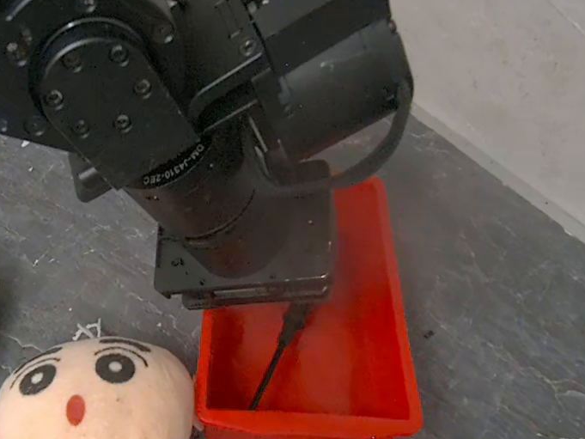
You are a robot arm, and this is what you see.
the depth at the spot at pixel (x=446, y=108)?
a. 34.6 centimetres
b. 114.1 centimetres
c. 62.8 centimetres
c
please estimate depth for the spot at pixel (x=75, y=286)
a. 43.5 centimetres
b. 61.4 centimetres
a
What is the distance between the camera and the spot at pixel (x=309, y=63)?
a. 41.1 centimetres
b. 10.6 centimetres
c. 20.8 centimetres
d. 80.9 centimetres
c
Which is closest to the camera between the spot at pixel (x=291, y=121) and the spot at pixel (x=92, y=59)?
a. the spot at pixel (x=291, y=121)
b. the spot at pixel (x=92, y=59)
b
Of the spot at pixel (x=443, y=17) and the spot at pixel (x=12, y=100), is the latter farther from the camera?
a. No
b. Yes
a
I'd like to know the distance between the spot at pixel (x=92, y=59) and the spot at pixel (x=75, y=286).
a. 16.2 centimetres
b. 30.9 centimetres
b
